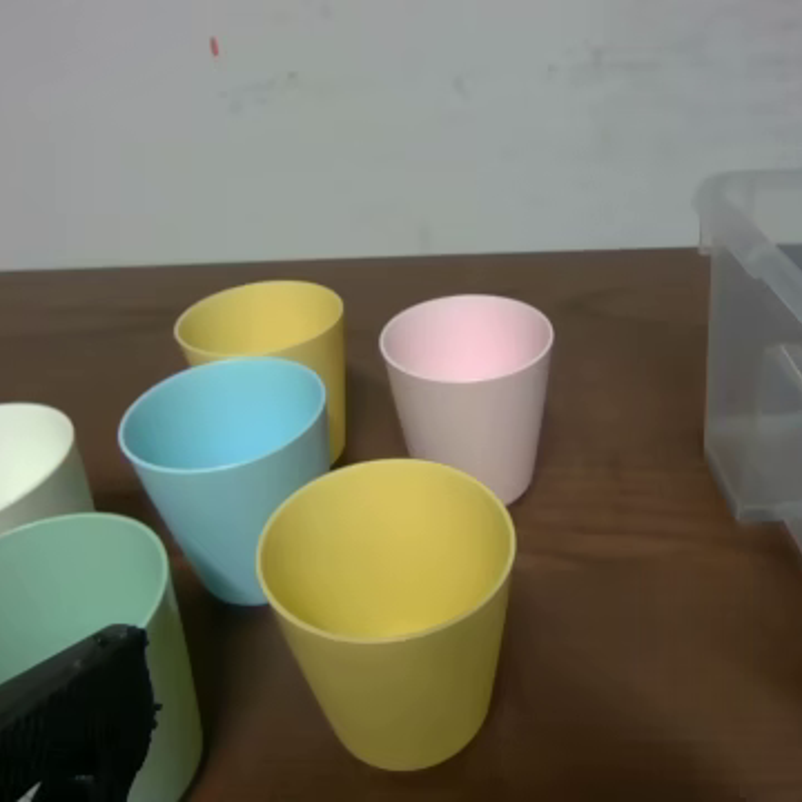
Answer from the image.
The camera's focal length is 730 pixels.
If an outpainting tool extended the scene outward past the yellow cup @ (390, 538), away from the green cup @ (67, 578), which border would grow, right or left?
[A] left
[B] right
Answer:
[B] right
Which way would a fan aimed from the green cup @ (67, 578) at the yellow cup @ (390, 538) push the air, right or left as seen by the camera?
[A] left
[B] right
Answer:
[B] right
